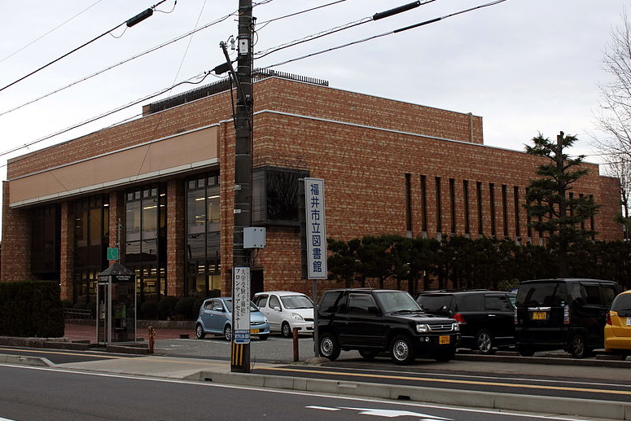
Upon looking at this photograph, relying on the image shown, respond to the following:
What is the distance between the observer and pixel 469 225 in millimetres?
42651

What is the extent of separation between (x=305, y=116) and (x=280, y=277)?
26.4ft

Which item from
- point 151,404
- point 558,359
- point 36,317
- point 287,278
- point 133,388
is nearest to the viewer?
point 151,404

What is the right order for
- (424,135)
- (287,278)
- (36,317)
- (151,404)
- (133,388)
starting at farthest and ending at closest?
(424,135) → (287,278) → (36,317) → (133,388) → (151,404)

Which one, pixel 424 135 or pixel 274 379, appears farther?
pixel 424 135

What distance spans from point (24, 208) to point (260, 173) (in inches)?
1094

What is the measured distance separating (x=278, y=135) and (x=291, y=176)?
2.04 metres

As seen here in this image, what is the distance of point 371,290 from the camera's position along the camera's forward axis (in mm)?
18390

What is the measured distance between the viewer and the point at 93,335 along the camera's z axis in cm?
3476

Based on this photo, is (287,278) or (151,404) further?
(287,278)

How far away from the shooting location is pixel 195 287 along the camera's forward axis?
4025cm

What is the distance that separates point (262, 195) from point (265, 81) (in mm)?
7668

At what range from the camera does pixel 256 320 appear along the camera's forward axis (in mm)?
27423

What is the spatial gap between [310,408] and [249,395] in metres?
2.12

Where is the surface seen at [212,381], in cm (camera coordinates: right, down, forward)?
(-216, 360, 1552)

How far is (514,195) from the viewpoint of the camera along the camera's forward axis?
4571 centimetres

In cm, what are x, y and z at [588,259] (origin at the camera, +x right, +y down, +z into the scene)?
(1550, 278, 4190)

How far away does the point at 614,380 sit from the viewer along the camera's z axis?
1343cm

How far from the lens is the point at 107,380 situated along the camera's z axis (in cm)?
1582

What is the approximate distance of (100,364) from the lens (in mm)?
19753

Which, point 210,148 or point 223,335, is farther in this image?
point 210,148

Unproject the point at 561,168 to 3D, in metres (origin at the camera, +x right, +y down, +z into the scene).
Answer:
(13.03, -2.20, 39.06)

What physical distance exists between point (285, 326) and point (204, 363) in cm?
962
